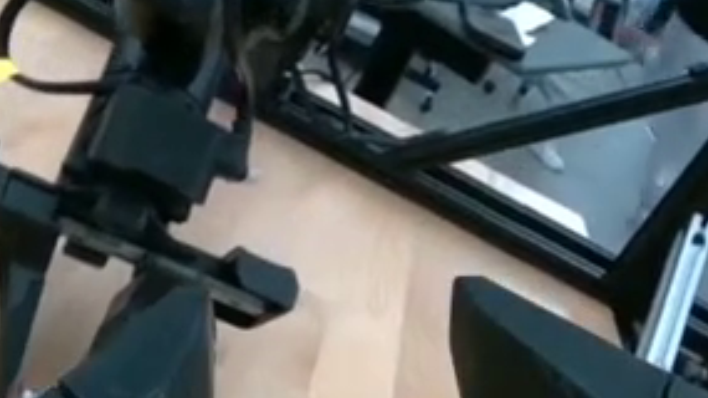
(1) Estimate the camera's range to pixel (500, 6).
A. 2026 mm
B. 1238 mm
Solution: B
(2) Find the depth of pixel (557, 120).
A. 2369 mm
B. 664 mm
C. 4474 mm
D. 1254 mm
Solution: B
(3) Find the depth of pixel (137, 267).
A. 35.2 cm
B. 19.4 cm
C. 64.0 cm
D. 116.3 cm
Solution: A
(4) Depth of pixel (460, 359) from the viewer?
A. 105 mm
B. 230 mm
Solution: A
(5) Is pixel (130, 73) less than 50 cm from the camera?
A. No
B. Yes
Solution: B
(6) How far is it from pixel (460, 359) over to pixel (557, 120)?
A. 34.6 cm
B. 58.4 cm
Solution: B
